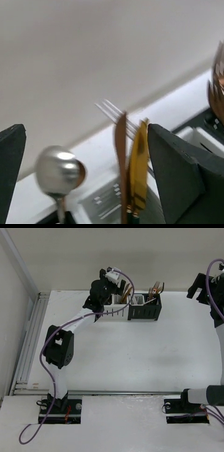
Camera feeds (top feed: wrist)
Query: how far do the fingers have to go forward to get to the silver spoon near (58, 170)
Result: 15 mm
Query: Need depth of the white holder near (107, 210) from the camera.
Result: 315 mm
Query: can u tell if the white holder near (107, 210) is left or right of gripper
Result: right
